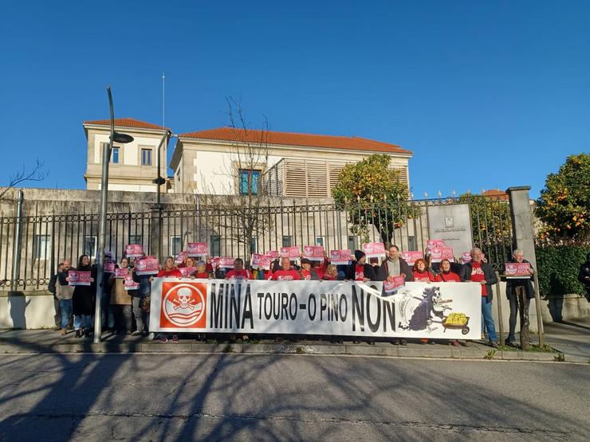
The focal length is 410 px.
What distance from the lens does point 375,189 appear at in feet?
61.7

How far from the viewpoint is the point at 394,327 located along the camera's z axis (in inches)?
311

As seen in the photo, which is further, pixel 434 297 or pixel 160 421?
pixel 434 297

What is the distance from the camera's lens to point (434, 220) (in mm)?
10773

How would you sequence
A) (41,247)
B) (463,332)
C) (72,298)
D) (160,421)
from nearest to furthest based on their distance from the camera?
1. (160,421)
2. (463,332)
3. (72,298)
4. (41,247)

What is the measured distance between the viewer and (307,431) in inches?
158

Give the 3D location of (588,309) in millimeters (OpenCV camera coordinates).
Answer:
(8672, 2612, 12195)

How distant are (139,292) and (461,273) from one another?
686 cm

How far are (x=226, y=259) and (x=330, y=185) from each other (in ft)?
74.4

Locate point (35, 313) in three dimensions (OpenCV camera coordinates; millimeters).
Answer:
(-6742, 2403, 10734)

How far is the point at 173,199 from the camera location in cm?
1672

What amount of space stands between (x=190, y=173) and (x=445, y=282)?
2538cm

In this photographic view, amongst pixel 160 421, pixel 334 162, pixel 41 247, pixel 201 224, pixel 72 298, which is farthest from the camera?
pixel 334 162

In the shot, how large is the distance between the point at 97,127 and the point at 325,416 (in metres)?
39.9

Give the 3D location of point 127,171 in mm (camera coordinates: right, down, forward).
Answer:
(-15765, -4643, 38812)

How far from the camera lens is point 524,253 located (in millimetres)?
10023

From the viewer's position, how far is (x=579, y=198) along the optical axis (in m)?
14.7

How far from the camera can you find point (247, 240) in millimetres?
13695

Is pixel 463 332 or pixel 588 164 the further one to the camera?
pixel 588 164

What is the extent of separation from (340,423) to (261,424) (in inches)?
31.8

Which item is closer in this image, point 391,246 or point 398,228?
point 391,246

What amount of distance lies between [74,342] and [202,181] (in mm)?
22794

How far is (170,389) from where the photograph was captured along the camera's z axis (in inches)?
212
